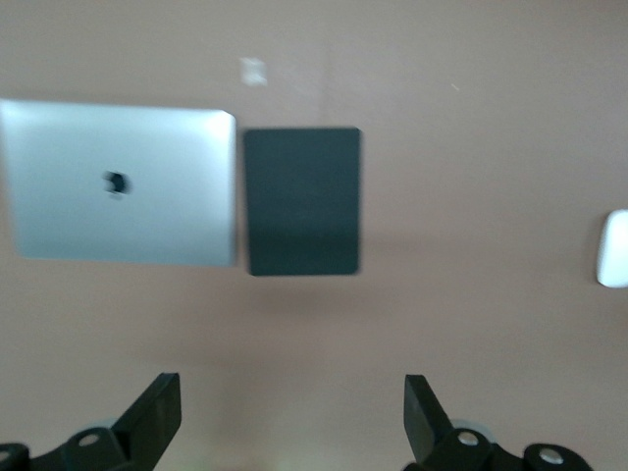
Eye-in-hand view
Operator: What forward advance puts the fingertips level with the small pale scrap at (x=251, y=68)?
Robot: 35 centimeters
Operator: Is the small pale scrap at (x=251, y=68) left or right of the robot hand?
Robot: left
Operator: wrist cam: the small pale scrap at (x=251, y=68) above or below the jaws' center line, how far
Robot: 25 centimeters up
